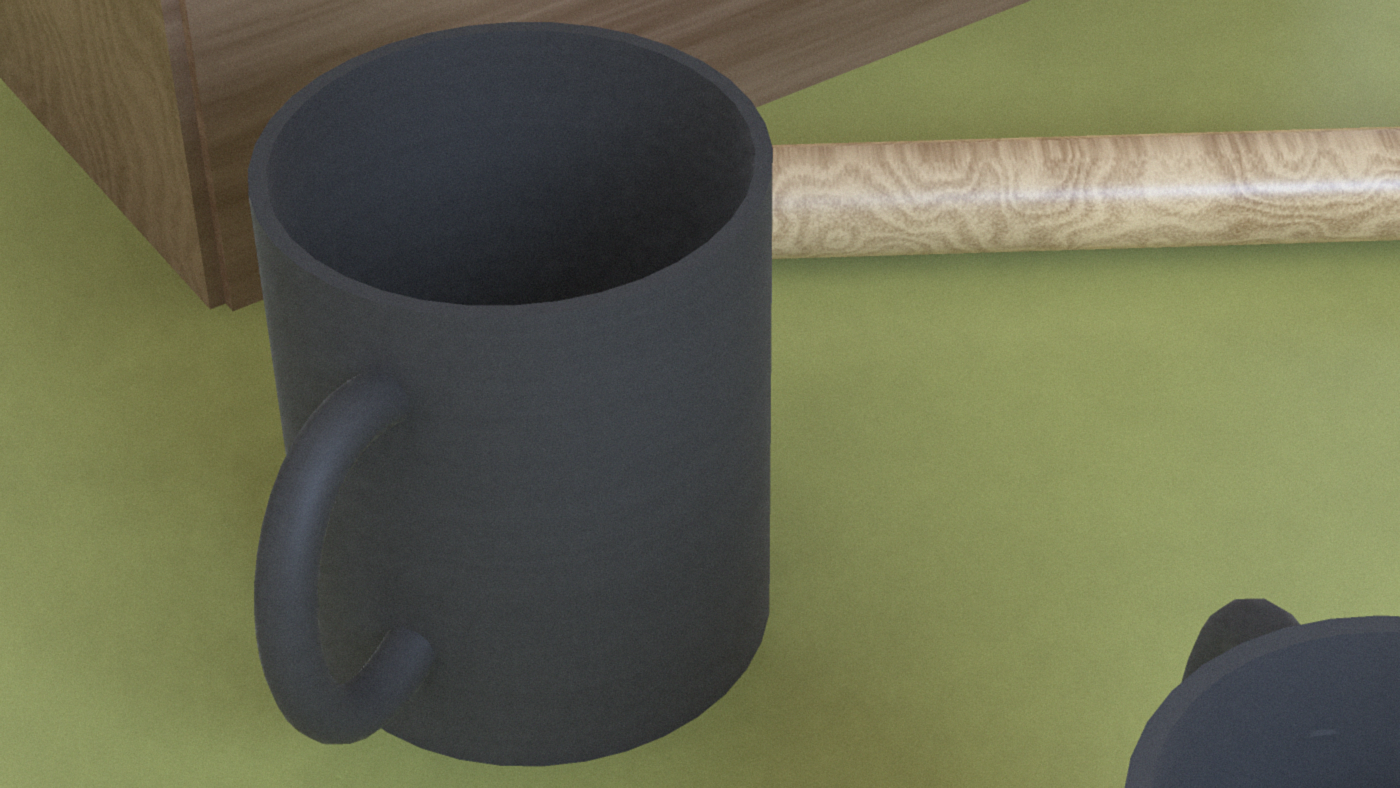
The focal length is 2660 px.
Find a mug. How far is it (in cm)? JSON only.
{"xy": [515, 439], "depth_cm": 42.5}
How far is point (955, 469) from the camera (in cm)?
53.4
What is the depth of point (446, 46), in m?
0.474
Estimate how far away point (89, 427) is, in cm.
54.7
